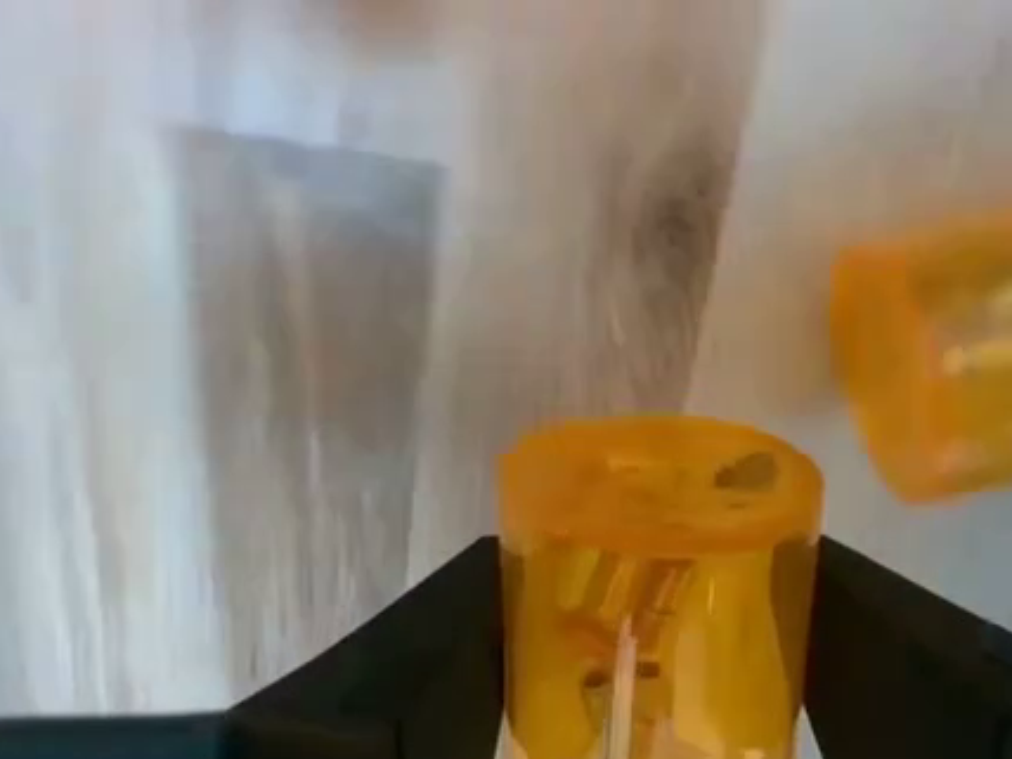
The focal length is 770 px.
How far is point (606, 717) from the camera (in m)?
0.087
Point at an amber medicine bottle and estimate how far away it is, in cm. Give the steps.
Pixel: (653, 601)
Edge pixels: (506, 633), (804, 635)
Size in pixels = √((804 − 506)² + (635 − 633)²) = 298 px
Actual size ≈ 3.5 cm
Distance from the camera = focal length × actual size ÷ size in pixels = 770 × 3.5 ÷ 298 = 9.0 cm
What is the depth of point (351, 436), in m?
0.131
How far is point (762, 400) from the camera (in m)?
0.132
